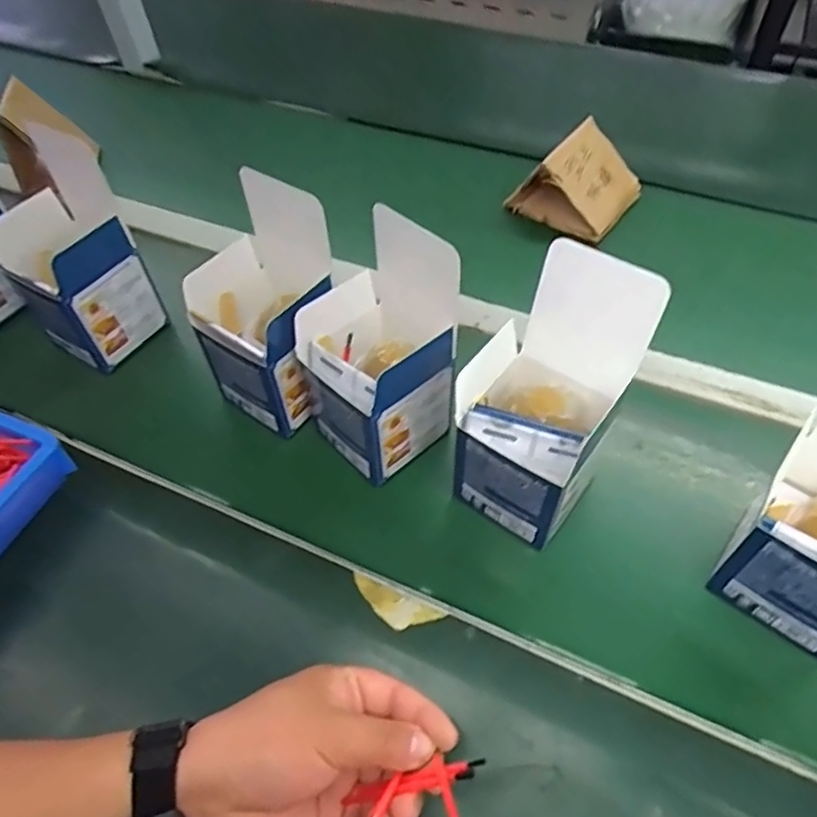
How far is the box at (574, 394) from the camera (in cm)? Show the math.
Edges: (603, 252), (487, 518)
Physical span ≈ 20.0 cm
Span in pixels = sqrt((603 - 487)^2 + (518 - 252)^2) = 290 px
Focal length ≈ 620 px
Depth = focal length * physical span / span in pixels = 620 * 20.0 / 290 = 42.8 cm
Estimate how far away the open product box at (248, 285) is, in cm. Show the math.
Edges: (275, 178), (237, 407)
Physical span ≈ 18.2 cm
Span in pixels = sqrt((275 - 237)^2 + (407 - 178)^2) = 232 px
Depth = focal length * physical span / span in pixels = 620 * 18.2 / 232 = 48.6 cm
